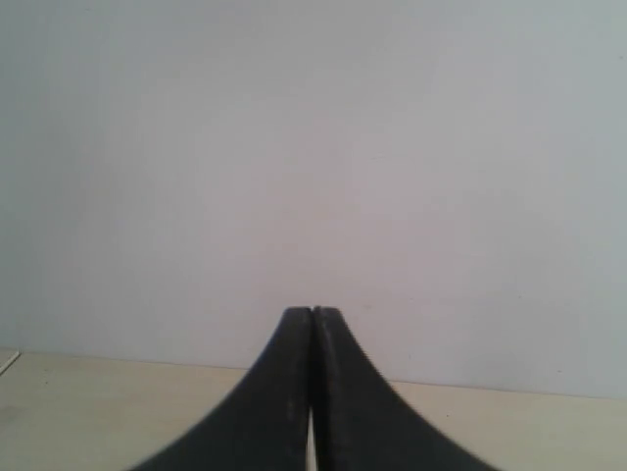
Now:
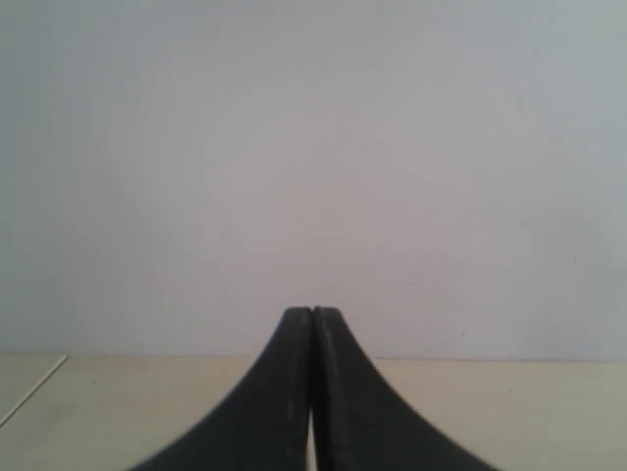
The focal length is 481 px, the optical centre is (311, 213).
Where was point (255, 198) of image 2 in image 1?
[222, 214]
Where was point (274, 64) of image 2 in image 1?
[253, 87]
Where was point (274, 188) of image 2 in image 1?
[243, 206]
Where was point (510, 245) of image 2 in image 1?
[462, 279]
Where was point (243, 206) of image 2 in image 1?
[210, 220]
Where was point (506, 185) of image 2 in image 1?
[463, 224]
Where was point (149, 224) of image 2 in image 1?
[113, 229]
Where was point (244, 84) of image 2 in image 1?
[221, 104]
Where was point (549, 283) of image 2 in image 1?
[493, 316]
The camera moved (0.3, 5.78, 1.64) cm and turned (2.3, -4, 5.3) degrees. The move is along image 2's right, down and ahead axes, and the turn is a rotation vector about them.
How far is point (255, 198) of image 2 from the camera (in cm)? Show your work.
In image 1: (222, 214)
Lens distortion: small
With the camera's turn undone = (222, 214) rotated by (-2.3, 4, -5.3) degrees = (258, 240)
Shift in y = 240 - 198 = 42 px
Pixels from centre = 240 - 213 = 27 px
Depth = (focal length × move down - pixels from centre × move ahead) / shift = (481 × 5.78 - 27 × 1.64) / 42 = (2780.18 - 44.28) / 42 = 2735.9 / 42 = 65.1 cm
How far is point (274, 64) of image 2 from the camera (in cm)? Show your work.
In image 1: (253, 87)
Lens distortion: small
With the camera's turn undone = (253, 87) rotated by (-2.3, 4, -5.3) degrees = (277, 112)
Shift in y = 112 - 64 = 48 px
Pixels from centre = 112 - 213 = -101 px
Depth = (focal length × move down - pixels from centre × move ahead) / shift = (481 × 5.78 - (-101) × 1.64) / 48 = (2780.18 - (-165.64)) / 48 = 2945.82 / 48 = 61.4 cm
